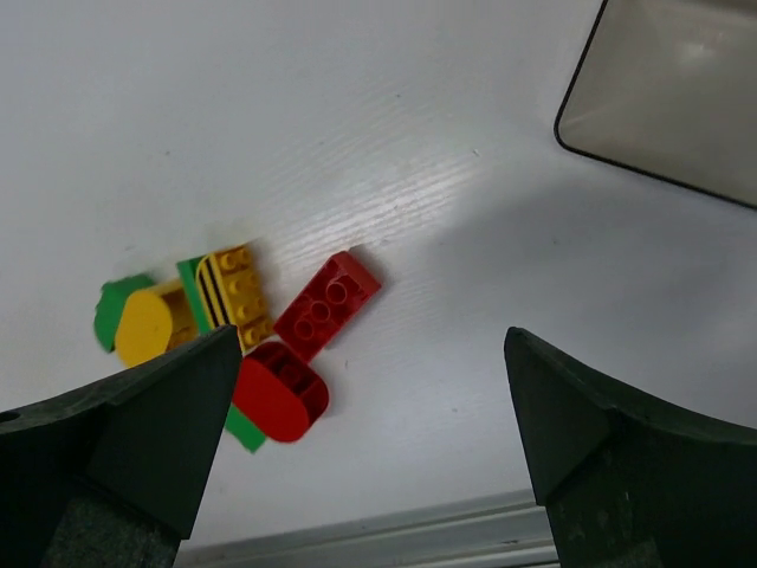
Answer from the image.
Question: The green lego at (114,292) moves left: farther from gripper?
Answer: yes

Question: Name the object, the yellow lego at (227,277) or the red lego at (343,284), that is farther from the gripper's fingertips.
Answer: the yellow lego

Question: Does moving the gripper forward 5.9 cm result in the fingertips passing the green lego at (114,292)?
Answer: no

